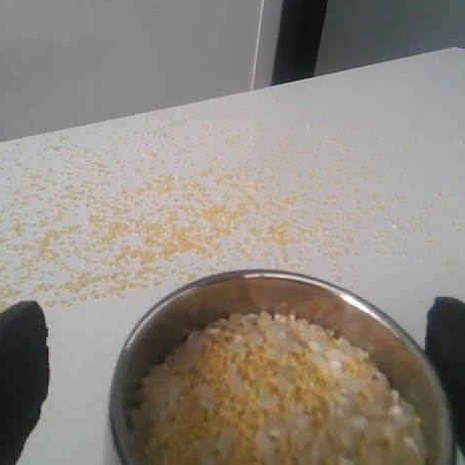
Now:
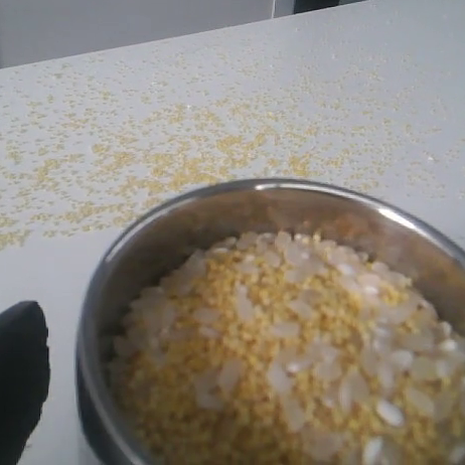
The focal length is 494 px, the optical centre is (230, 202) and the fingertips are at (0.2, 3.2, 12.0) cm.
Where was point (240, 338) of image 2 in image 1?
[233, 409]
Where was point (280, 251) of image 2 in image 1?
[262, 330]
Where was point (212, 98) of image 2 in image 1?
[198, 168]
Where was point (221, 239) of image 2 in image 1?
[214, 320]
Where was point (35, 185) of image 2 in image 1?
[37, 256]
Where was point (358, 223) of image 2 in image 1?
[326, 305]
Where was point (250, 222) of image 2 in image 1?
[236, 304]
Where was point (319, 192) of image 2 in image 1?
[295, 281]
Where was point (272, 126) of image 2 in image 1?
[252, 196]
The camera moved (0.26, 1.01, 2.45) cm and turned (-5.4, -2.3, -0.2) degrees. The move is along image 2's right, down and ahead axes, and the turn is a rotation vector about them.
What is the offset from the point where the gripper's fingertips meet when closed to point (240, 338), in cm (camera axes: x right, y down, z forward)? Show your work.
Match in image 1: (233, 409)
Lens distortion: small, but the parallax is too slight for a reliable depth
Depth ≈ 8.0 cm
Right of the camera = (x - centre x) × depth / focal length = (240 - 230) × 8.0 / 494 = 0.2 cm
Down from the camera = (y - centre y) × depth / focal length = (338 - 202) × 8.0 / 494 = 2.2 cm
From the fingertips = (right, down, depth) - fingertips = (0.2, 2.2, 8.0) - (0.2, 3.2, 12.0) = (0.0, -1.0, -4.0) cm
Between the fingers? no
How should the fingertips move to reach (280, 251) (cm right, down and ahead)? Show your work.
Match in image 1: (262, 330)
Lens distortion: small
With the camera's turn undone = (262, 330) rotated by (5.4, 2.3, 0.2) degrees = (281, 282)
Shift in y = 282 - 251 = 31 px
Pixels from centre = 282 - 202 = 80 px
Depth = (focal length × move down - pixels from centre × move ahead) / shift = (494 × 1.01 - 80 × 2.45) / 31 = (498.94 - 196) / 31 = 302.94 / 31 = 9.8 cm
Right of the camera = (x - centre x) × depth / focal length = (280 - 230) × 9.8 / 494 = 1.0 cm
Down from the camera = (y - centre y) × depth / focal length = (251 - 202) × 9.8 / 494 = 1.0 cm
From the fingertips = (right, down, depth) - fingertips = (1.0, 1.0, 9.8) - (0.2, 3.2, 12.0) = (0.8, -2.2, -2.2) cm
Between the fingers? no
